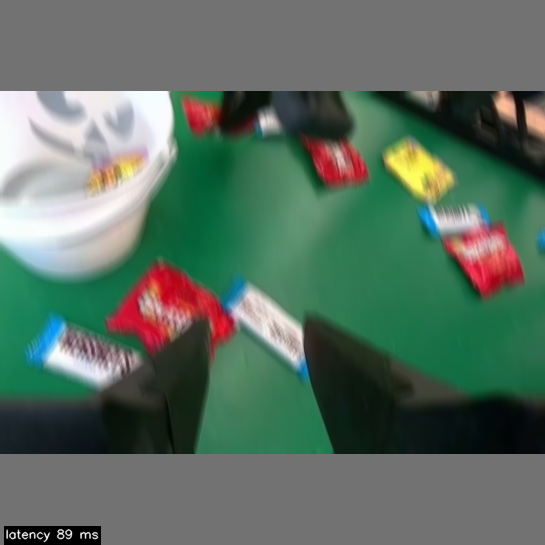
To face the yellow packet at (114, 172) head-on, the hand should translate 105 millimeters left and 44 millimeters up.
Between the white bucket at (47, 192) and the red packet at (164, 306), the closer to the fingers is the red packet.
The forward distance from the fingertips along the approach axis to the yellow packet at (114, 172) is 178 millimeters.
